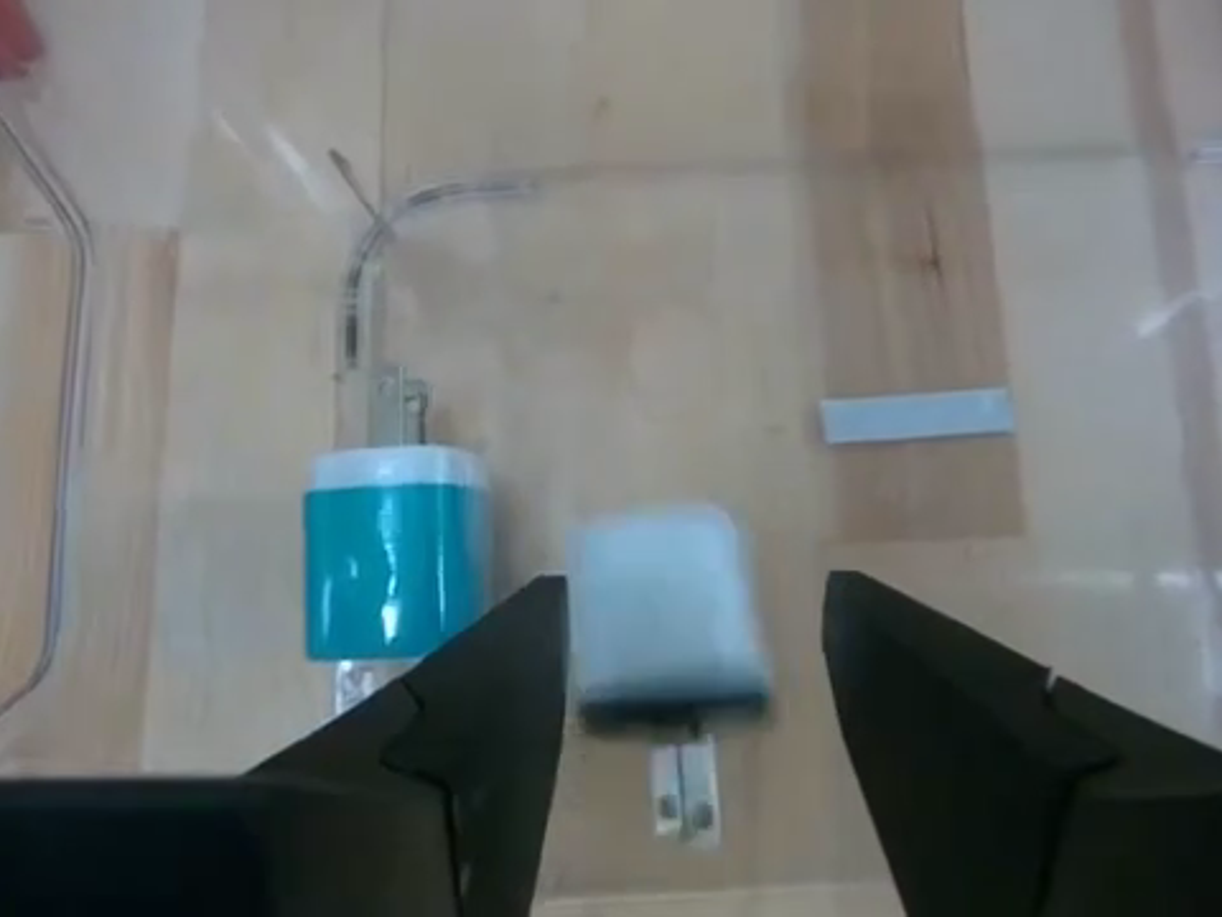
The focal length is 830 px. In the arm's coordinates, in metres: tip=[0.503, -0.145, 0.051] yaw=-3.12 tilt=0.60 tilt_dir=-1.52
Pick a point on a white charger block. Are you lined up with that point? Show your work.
White charger block: at (668, 658)
Spot straight below the gripper: (699, 621)
Gap right in the image ≈ -0.005 m
Gap up in the image ≈ -0.006 m
Image right, in the arm's axes = (cos(yaw), sin(yaw)) = (cos(-3.12), sin(-3.12)) = (-1.000, -0.022)
Image up, in the arm's axes = (-sin(yaw), cos(yaw)) = (0.022, -1.000)
Move = gap right * image right + gap up * image up = -0.005 * (-1.000, -0.022) + (-0.006) * (0.022, -1.000) = (0.005, 0.006) m
Goal = tip + move = (0.503, -0.145) + (0.005, 0.006) = (0.508, -0.139) m
Length of the move = sqrt(0.005^2 + 0.006^2) = 0.008 m
Lined up (within 0.02 m)? 0.008 < 0.02, so yes
